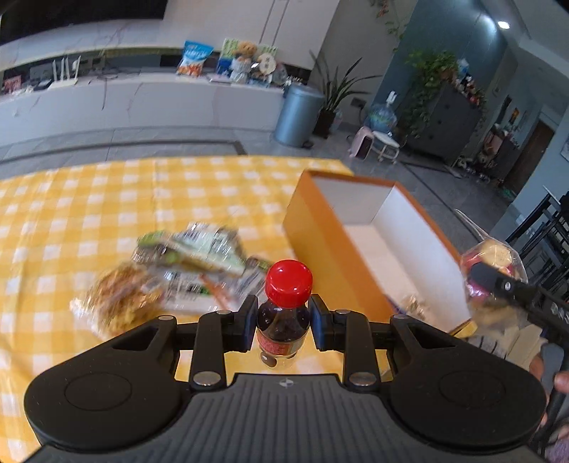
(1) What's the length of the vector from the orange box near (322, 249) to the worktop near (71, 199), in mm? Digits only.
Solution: 425
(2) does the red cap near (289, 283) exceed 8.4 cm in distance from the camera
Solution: Yes
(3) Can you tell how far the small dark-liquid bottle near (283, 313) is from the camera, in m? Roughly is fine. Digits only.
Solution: 0.12
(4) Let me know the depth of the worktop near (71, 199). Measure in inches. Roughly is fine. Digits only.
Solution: 13
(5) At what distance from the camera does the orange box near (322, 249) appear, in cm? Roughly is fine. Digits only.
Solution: 33
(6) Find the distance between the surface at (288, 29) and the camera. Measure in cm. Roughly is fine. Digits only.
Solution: 152
